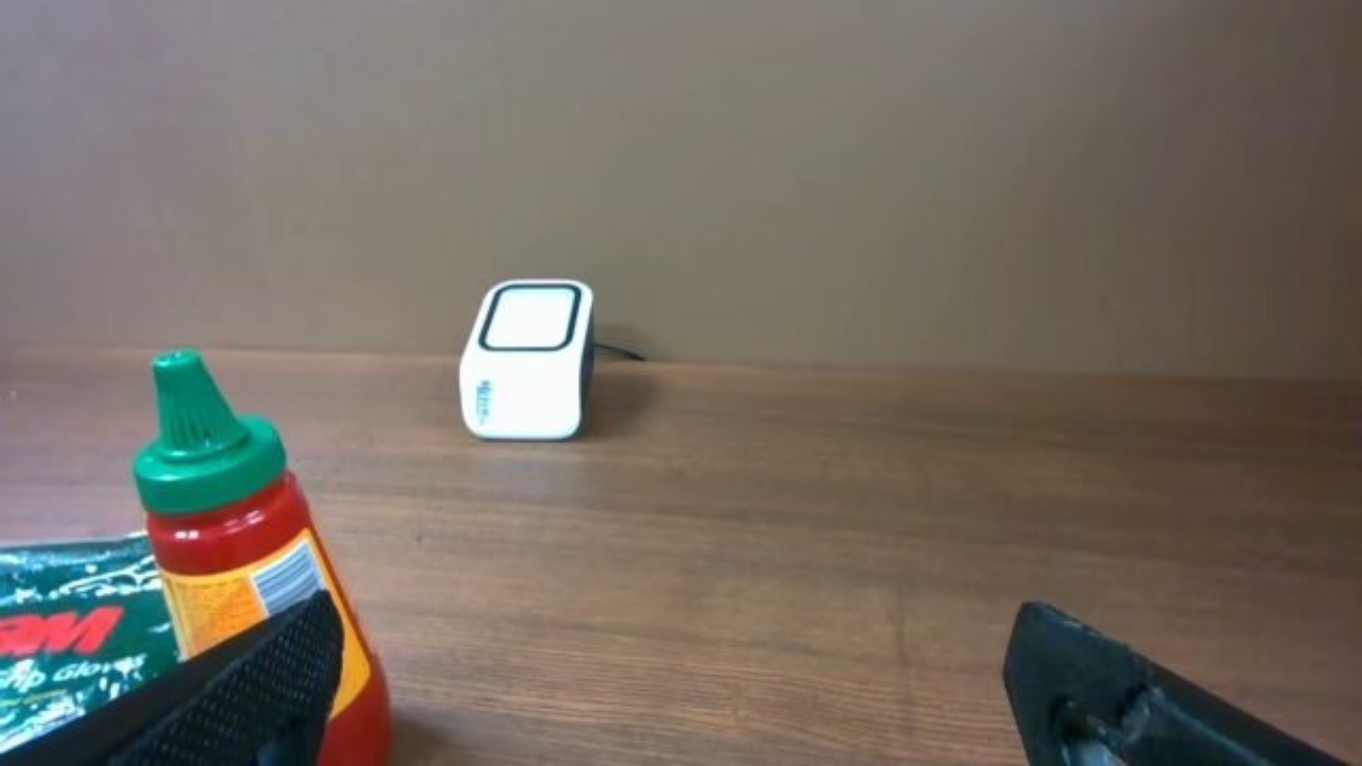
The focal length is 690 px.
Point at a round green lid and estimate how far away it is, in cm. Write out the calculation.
Pixel: (209, 464)
Opposite edges: (209, 373), (209, 509)
Span in pixels = 509 - 373 = 136 px
True span ≈ 4.3 cm
Depth = focal length * true span / span in pixels = 690 * 4.3 / 136 = 21.8 cm
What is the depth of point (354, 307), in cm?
66.0
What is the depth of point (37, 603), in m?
0.347
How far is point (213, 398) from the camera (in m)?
0.214
